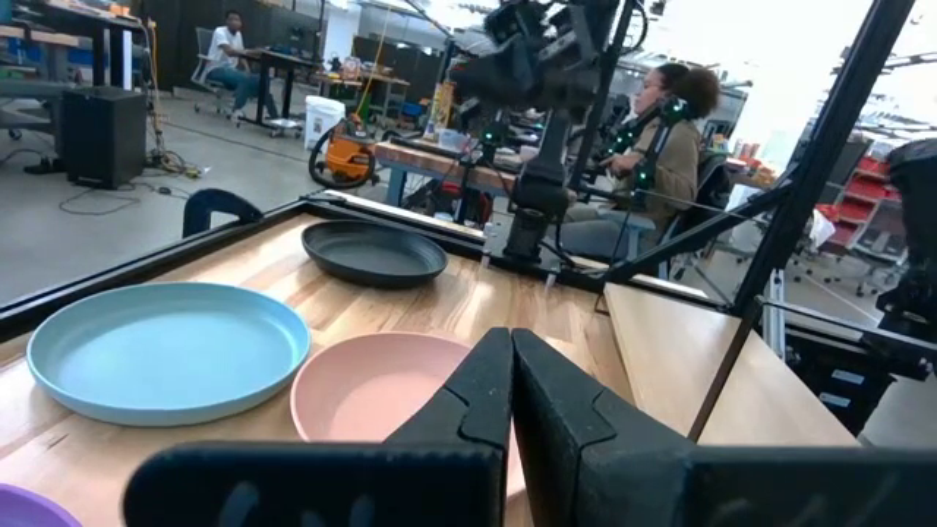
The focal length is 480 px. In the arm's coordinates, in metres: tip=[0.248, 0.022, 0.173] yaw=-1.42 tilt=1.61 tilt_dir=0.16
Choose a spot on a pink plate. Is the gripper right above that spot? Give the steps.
Pink plate: at (372, 378)
Going straight down, the gripper lands: below the picture
Error right in the picture ≈ -0.059 m
Error up in the picture ≈ 0.267 m
Picture right, in the arm's axes = (cos(yaw), sin(yaw)) = (cos(-1.42), sin(-1.42)) = (0.150, -0.989)
Picture up, in the arm's axes = (-sin(yaw), cos(yaw)) = (0.989, 0.150)
Move = error right × picture right + error up × picture up = -0.059 × (0.150, -0.989) + 0.267 × (0.989, 0.150) = (0.255, 0.098) m
Target = tip + move = (0.248, 0.022) + (0.255, 0.098) = (0.503, 0.120) m
Distance to move = √(0.255² + 0.098²) = 0.273 m
Lined up (within 0.02 m)? 0.273 ≥ 0.02, so no
